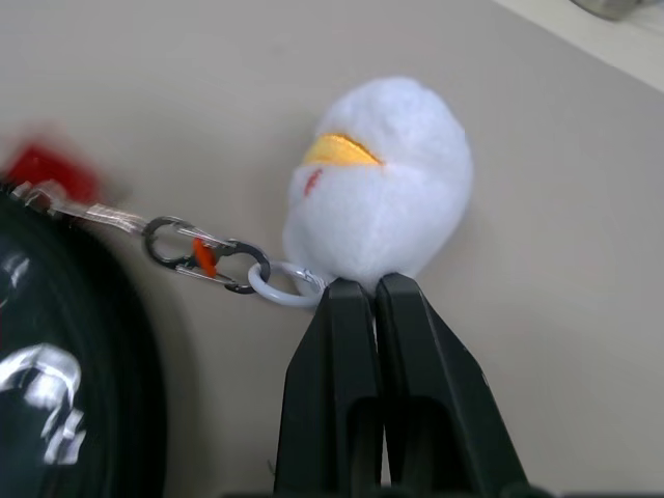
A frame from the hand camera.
Operator: Report the depth value at point (422, 211). Report lengths in millimeters. Roughly is fine.
Robot: 99 mm.
Operator: How far off is the white-yellow ball charm at (380, 186) from whoever took this picture (millimeters)? Roughly is fine.
Robot: 96 mm.
Operator: How far away does point (325, 245) sit from the point where this was shot (millimeters)? Roughly is fine.
Robot: 97 mm.
